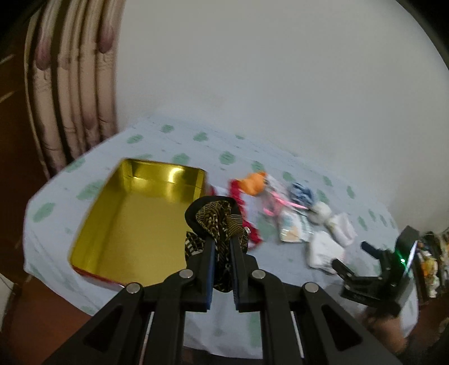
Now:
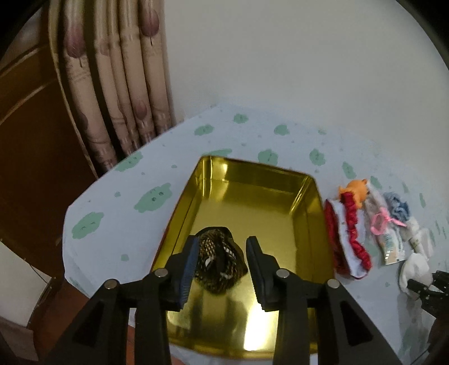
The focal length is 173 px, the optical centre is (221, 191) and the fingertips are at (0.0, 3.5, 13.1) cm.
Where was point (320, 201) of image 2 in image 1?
[206, 188]
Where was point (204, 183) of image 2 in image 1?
[125, 180]
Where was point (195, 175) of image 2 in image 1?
[116, 173]
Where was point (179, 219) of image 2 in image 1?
[102, 207]
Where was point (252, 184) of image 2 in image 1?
[161, 180]
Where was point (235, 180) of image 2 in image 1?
[148, 177]
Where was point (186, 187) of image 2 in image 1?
[108, 183]
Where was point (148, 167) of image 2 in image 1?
[88, 169]
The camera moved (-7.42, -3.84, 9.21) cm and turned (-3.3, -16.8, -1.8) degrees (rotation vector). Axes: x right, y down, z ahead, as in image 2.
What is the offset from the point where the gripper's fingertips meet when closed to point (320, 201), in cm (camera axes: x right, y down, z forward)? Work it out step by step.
Same point in image 1: (206, 188)
Lens distortion: too large to triangulate
Depth by eye ≈ 21.0 cm
Right of the camera ≈ 13.6 cm
Down from the camera ≈ 1.4 cm
Offset = (right, down, depth) - fingertips = (13.6, 1.4, 21.0) - (0.0, 3.5, 13.1) = (13.6, -2.1, 7.9) cm
Would the fingertips close on that exact spot? no
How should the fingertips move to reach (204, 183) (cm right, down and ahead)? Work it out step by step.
Same point in image 1: (125, 180)
Lens distortion: too large to triangulate
Depth by eye ≈ 27.2 cm
Right of the camera = (x - centre x) × depth / focal length = (204 - 221) × 27.2 / 173 = -2.7 cm
Down from the camera = (y - centre y) × depth / focal length = (183 - 191) × 27.2 / 173 = -1.3 cm
Offset = (right, down, depth) - fingertips = (-2.7, -1.3, 27.2) - (0.0, 3.5, 13.1) = (-2.7, -4.8, 14.1) cm
Would the fingertips close on that exact spot? no
